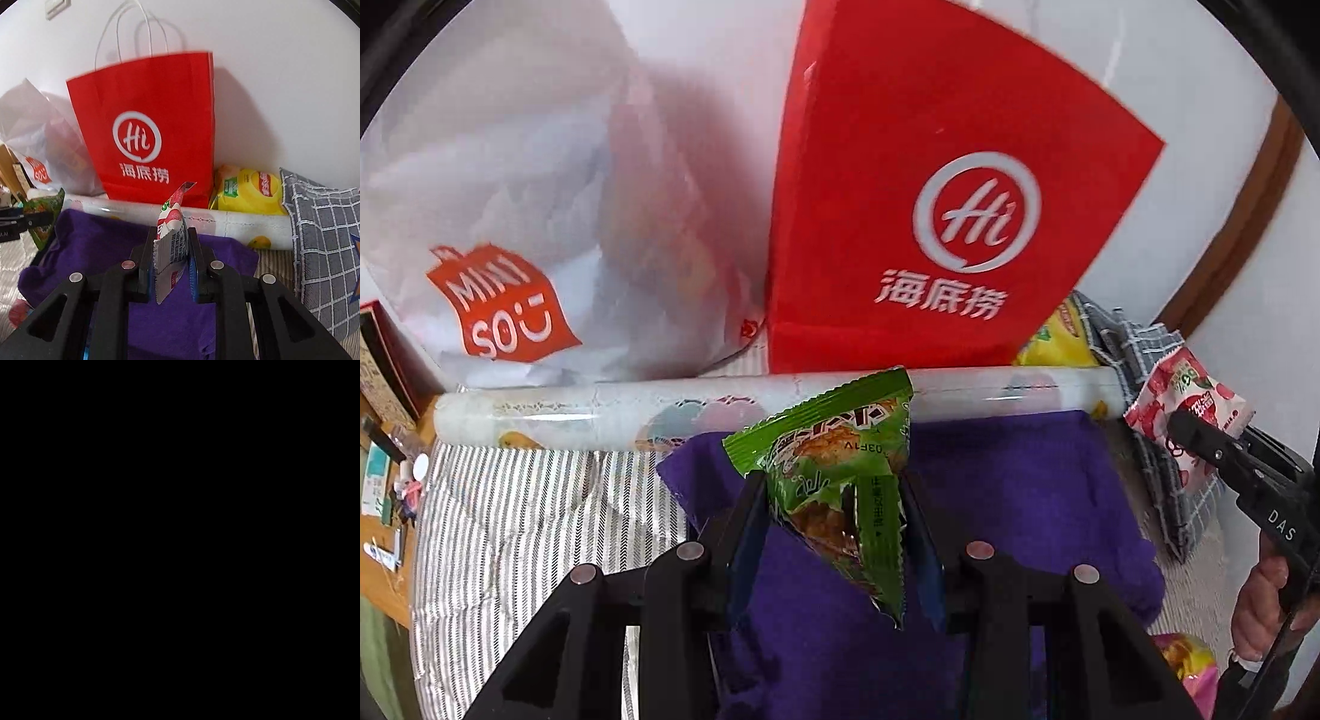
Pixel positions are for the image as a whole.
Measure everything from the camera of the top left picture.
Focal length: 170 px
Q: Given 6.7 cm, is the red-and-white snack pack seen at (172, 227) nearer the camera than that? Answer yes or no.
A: No
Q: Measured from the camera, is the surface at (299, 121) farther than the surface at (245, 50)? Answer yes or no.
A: Yes
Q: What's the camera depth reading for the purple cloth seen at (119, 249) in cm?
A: 26.1
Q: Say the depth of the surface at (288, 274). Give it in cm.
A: 20.6
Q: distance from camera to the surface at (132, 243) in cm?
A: 26.8
